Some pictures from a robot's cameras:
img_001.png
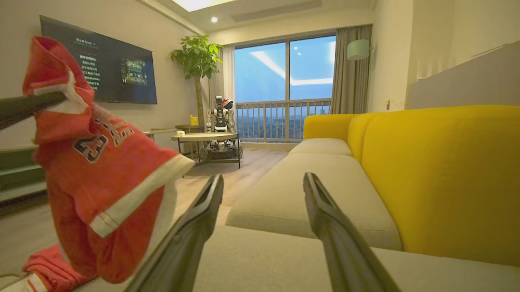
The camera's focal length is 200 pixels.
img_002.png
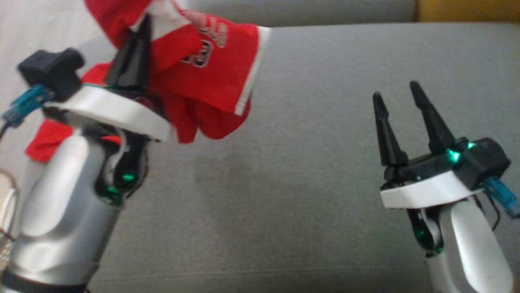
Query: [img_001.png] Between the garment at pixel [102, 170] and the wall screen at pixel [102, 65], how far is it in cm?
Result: 253 centimeters.
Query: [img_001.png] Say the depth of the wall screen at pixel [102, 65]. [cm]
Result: 207 centimeters.
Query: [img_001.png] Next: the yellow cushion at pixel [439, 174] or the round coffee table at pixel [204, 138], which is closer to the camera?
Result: The yellow cushion.
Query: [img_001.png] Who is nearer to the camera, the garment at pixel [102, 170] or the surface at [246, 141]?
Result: The garment at pixel [102, 170].
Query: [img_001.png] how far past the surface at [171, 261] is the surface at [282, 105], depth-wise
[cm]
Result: 367 centimeters.
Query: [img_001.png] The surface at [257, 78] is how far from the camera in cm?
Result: 389 centimeters.
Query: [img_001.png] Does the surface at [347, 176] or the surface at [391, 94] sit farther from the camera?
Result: The surface at [391, 94].
